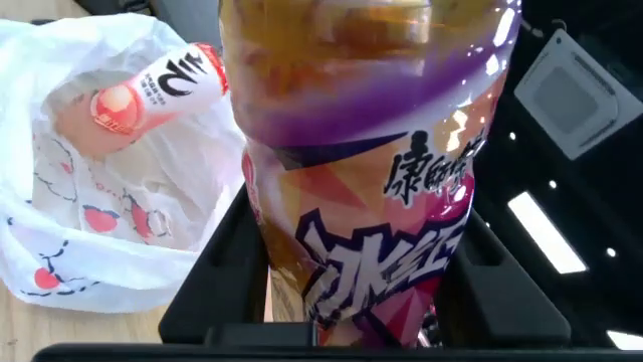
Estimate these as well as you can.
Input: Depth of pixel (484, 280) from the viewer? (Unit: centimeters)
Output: roughly 7.5 centimeters
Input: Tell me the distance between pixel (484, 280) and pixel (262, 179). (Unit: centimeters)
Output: roughly 5.6 centimeters
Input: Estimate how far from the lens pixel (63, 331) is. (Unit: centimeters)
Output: roughly 21.8 centimeters
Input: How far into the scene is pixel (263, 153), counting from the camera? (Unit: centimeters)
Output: roughly 7.0 centimeters
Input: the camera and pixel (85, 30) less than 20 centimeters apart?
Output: no
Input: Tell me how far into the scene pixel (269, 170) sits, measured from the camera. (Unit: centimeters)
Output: roughly 7.1 centimeters
